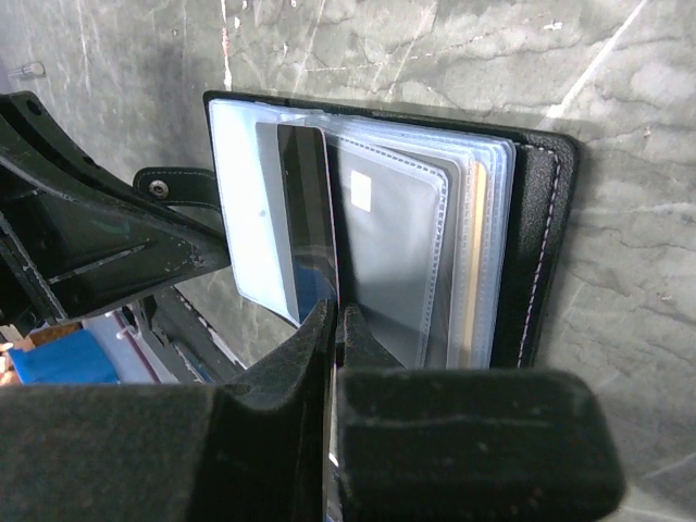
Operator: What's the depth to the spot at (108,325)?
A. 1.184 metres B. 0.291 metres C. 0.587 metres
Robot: C
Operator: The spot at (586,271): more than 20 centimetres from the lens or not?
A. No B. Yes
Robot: A
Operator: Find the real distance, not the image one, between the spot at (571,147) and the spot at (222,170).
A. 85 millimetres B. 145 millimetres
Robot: B
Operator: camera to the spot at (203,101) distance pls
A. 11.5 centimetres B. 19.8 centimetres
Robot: B
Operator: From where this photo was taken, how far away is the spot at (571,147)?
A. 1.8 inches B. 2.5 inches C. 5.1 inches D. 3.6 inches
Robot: D
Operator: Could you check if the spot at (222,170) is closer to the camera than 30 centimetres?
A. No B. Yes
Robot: B
